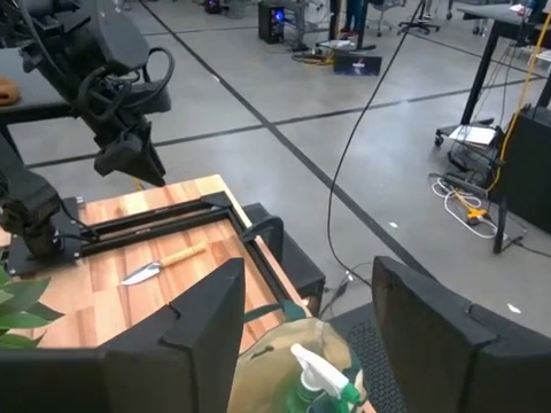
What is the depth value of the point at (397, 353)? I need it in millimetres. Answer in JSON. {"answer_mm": 89}
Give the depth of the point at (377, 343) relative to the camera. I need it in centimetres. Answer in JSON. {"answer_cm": 78.5}
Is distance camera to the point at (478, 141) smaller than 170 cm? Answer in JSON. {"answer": false}
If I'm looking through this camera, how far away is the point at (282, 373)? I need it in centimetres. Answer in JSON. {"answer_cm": 44.2}
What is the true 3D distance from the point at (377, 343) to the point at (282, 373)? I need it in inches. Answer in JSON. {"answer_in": 16.2}
